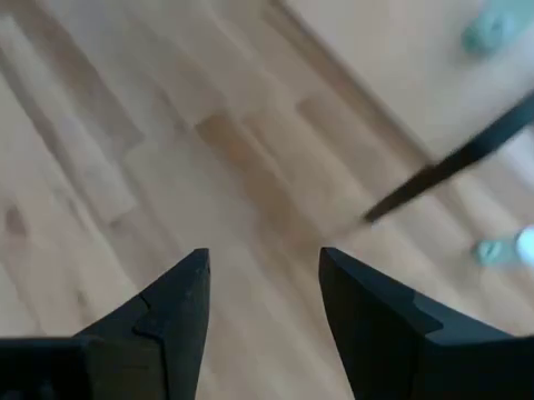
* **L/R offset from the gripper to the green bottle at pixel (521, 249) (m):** right: 0.242
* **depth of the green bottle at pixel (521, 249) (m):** 0.317
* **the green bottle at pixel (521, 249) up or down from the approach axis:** down
